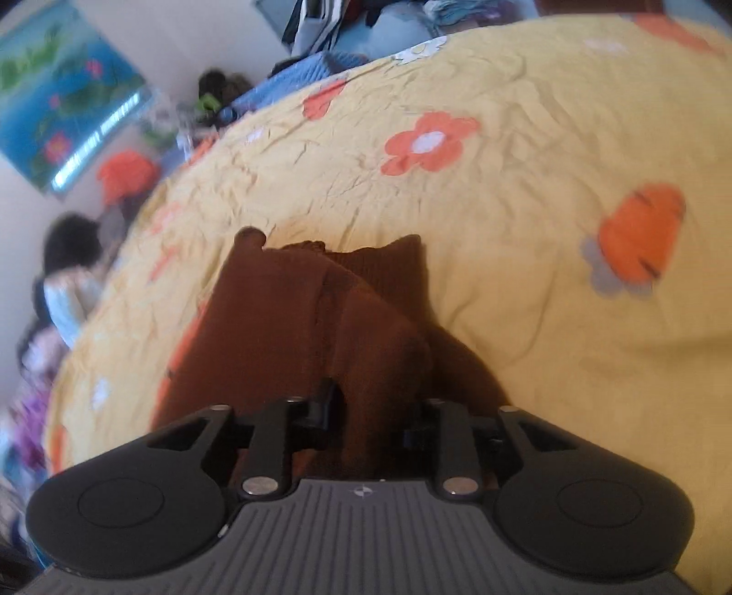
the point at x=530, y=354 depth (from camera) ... 0.146 meters.
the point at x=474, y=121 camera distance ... 0.259 meters.
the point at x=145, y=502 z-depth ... 0.046 meters.
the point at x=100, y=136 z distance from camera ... 1.623 meters.
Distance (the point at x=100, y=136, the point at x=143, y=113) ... 0.361 meters.
